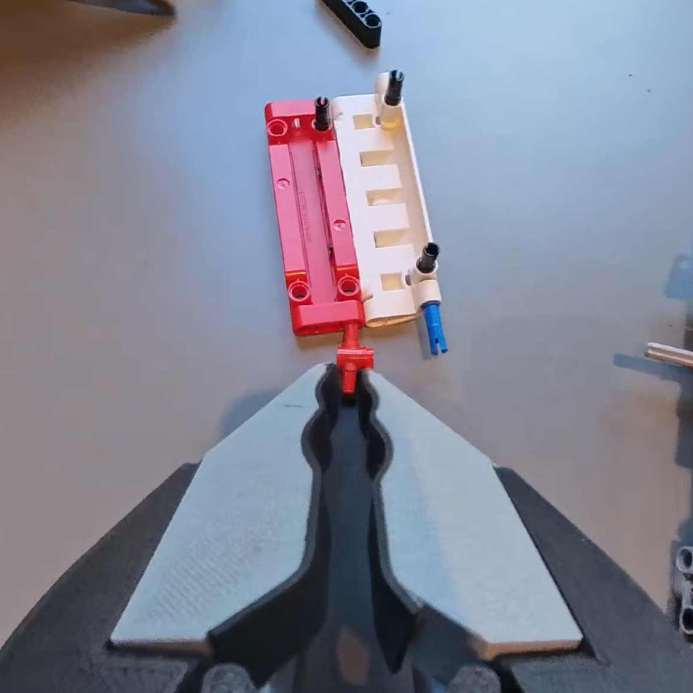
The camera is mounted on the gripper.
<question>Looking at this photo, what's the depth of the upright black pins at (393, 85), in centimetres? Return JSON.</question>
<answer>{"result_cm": 17}</answer>
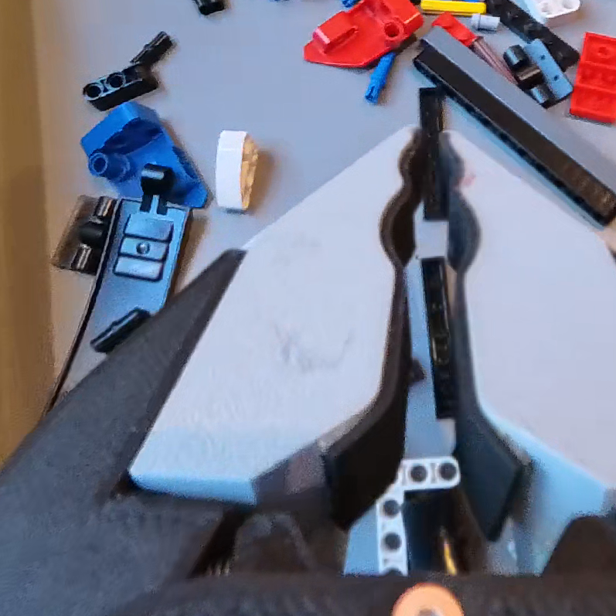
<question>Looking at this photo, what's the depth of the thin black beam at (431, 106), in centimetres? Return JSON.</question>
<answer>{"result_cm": 20}</answer>
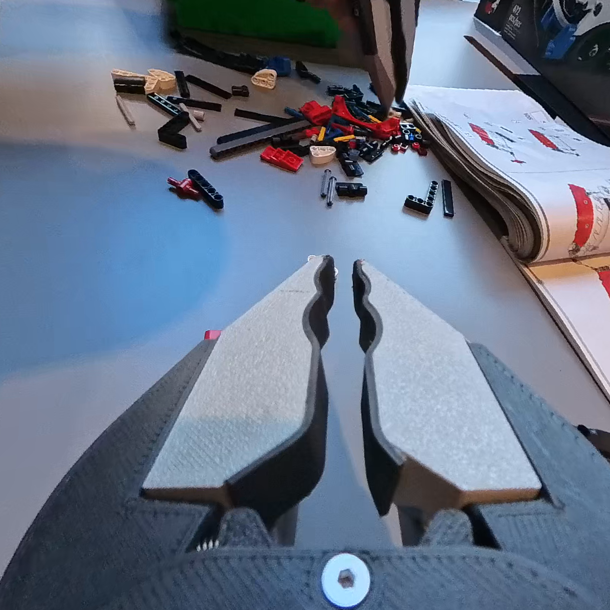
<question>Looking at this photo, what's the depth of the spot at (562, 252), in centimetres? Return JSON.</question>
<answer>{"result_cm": 29}</answer>
